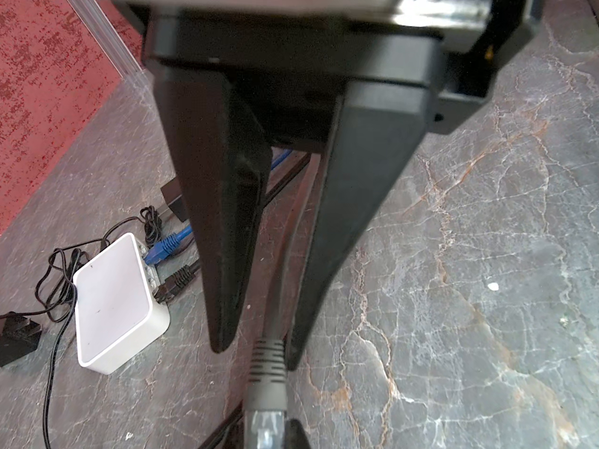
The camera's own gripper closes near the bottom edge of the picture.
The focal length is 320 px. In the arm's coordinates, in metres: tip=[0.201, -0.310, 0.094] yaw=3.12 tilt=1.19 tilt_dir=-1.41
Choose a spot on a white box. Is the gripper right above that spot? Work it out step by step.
White box: pixel (120, 320)
Going straight down, the gripper lands at: (260, 442)
Offset right in the picture ≈ -0.143 m
Offset up in the picture ≈ 0.101 m
Picture right, in the arm's axes = (cos(yaw), sin(yaw)) = (cos(3.12), sin(3.12)) = (-1.000, 0.022)
Picture up, in the arm's axes = (-sin(yaw), cos(yaw)) = (-0.022, -1.000)
Move = offset right × picture right + offset up × picture up = -0.143 × (-1.000, 0.022) + 0.101 × (-0.022, -1.000) = (0.141, -0.104) m
New position = tip + move = (0.201, -0.310) + (0.141, -0.104) = (0.342, -0.414) m
Distance to move = √(0.141² + (-0.104)²) = 0.175 m
Lined up (within 0.02 m)? 0.175 ≥ 0.02, so no
